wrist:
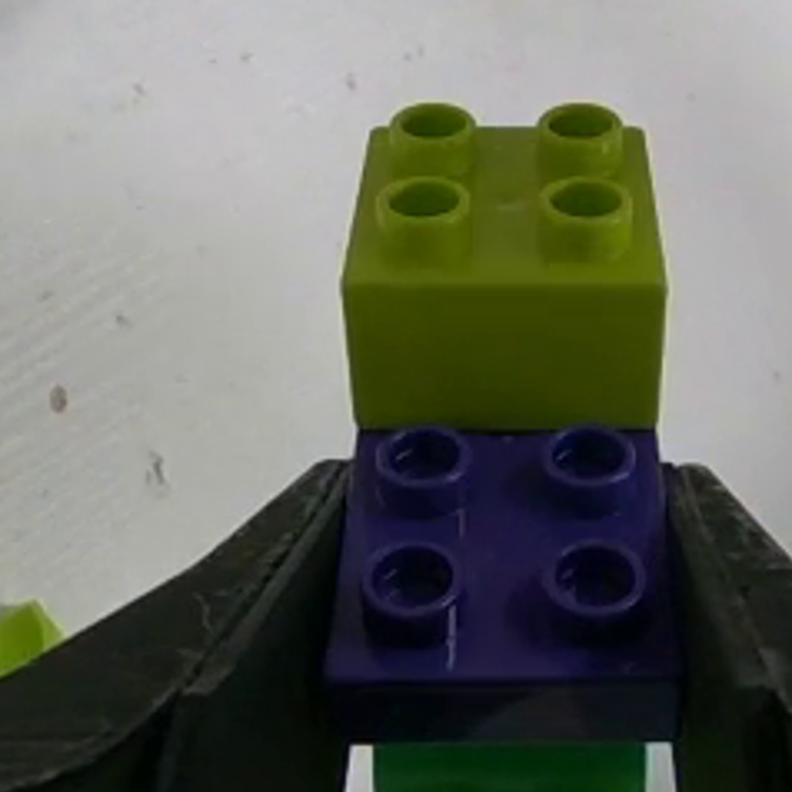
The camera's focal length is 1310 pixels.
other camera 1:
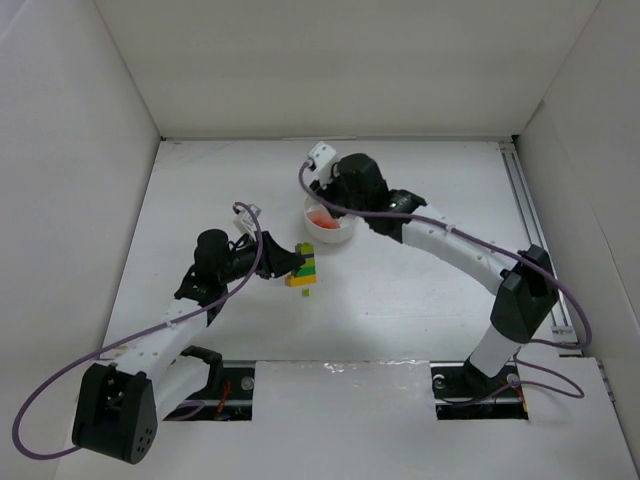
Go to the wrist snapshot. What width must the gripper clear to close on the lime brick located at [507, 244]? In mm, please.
32 millimeters
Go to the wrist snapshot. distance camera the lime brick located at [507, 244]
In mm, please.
132 millimeters
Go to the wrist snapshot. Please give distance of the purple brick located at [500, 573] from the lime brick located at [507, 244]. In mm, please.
34 millimeters
